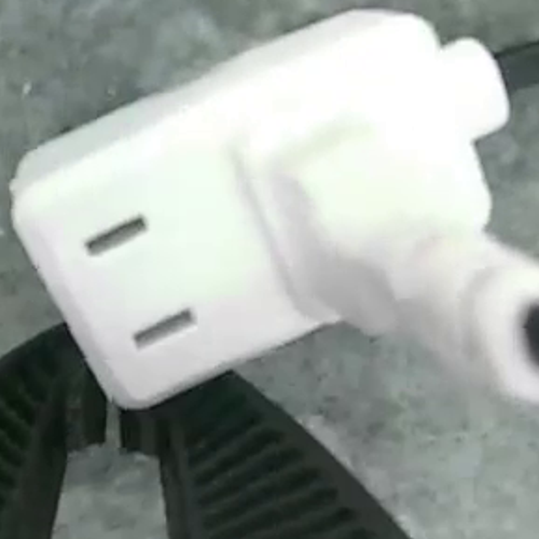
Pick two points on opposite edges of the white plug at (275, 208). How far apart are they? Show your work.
True span ≈ 4.8 cm
Opposite edges: (13, 213), (489, 204)
Apparent span = √((489 - 13)² + (213 - 204)²) = 476 px
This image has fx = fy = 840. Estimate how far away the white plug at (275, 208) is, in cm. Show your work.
Depth = focal length × true span / apparent span = 840 × 4.8 / 476 = 8.5 cm
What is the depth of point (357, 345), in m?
0.119
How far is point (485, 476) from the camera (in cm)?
12.7
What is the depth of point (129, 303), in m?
0.090
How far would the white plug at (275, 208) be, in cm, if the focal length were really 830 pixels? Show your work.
Depth = focal length × true span / apparent span = 830 × 4.8 / 476 = 8.4 cm
